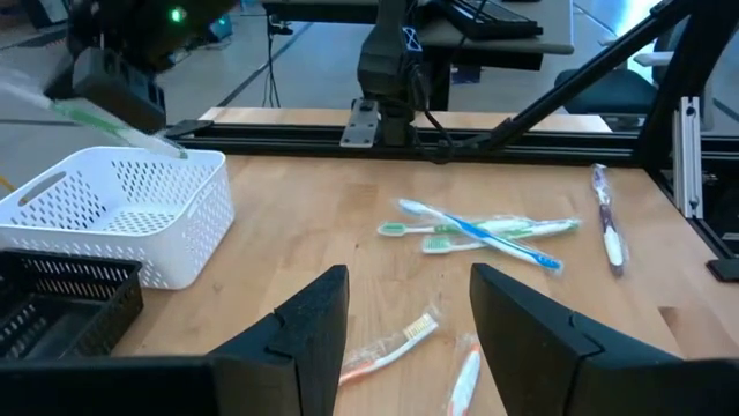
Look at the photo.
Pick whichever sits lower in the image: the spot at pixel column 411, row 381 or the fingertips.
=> In the image, the spot at pixel column 411, row 381 appears lower than the fingertips.
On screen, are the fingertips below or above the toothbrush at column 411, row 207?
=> In the shot, the fingertips are below the toothbrush at column 411, row 207.
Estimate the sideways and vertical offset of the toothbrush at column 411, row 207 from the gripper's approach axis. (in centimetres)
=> Move 3.7 centimetres right and 9.9 centimetres down.
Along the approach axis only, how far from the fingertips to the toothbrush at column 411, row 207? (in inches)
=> About 13.6 inches.
